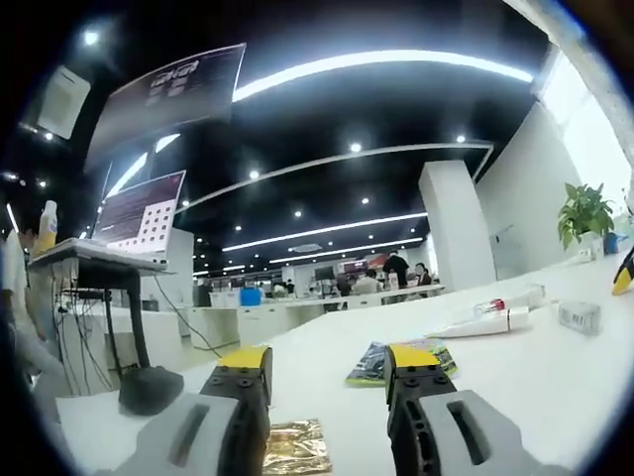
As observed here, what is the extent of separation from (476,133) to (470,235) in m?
1.524

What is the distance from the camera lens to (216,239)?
5172 mm

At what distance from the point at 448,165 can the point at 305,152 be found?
2126 millimetres

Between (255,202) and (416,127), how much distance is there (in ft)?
10.366

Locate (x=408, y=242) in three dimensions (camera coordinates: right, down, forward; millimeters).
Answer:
(2068, -228, 4999)

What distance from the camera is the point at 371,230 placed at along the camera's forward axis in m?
5.103

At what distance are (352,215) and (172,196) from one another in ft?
14.783

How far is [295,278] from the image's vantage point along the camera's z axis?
5.255 metres

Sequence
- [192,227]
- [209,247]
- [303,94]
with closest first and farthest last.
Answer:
1. [303,94]
2. [192,227]
3. [209,247]

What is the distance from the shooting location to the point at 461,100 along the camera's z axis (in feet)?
5.307

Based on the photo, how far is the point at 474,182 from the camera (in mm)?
3133

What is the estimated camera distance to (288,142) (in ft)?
8.192

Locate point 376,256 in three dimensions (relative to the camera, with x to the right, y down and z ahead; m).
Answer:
(1.211, 0.116, 4.942)

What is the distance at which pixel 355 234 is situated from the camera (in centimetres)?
516.8

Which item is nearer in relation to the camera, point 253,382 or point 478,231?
point 253,382

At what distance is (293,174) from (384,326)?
3.158m

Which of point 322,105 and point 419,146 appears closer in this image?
point 322,105

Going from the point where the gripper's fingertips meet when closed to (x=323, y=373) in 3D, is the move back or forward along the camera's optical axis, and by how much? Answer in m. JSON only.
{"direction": "forward", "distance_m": 0.111}

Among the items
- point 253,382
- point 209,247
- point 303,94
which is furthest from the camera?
point 209,247

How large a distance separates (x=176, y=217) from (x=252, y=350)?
510.6 centimetres

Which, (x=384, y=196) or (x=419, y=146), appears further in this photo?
(x=384, y=196)

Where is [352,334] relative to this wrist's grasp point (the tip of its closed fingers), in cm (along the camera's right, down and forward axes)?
(6.2, 14.3, 33.5)

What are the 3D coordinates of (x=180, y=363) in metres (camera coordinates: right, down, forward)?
(-1.296, 0.993, 1.328)

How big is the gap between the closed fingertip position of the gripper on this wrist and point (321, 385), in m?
0.121

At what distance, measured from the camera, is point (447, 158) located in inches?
107.87

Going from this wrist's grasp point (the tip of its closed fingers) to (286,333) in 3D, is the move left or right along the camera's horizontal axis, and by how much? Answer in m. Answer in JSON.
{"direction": "left", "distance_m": 0.109}

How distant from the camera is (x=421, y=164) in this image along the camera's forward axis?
2.989 metres
